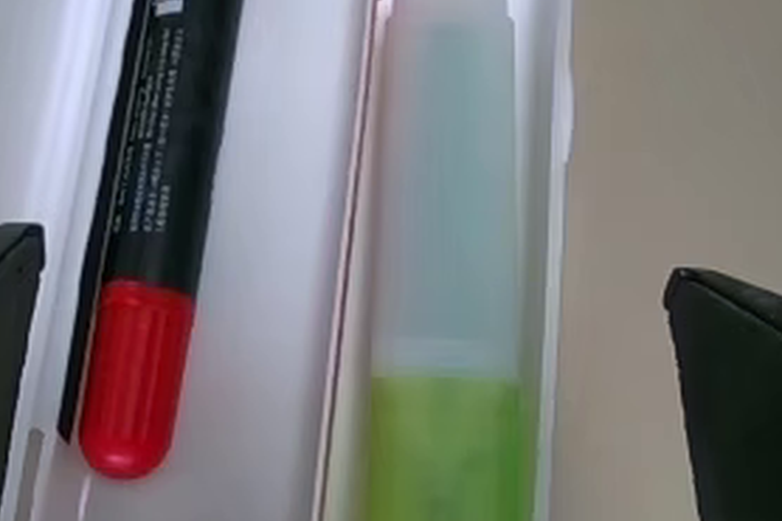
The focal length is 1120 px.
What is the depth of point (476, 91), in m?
0.22
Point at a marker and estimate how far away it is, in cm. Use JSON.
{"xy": [164, 159], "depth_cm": 20.9}
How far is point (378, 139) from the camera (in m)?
0.22
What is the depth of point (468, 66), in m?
0.22
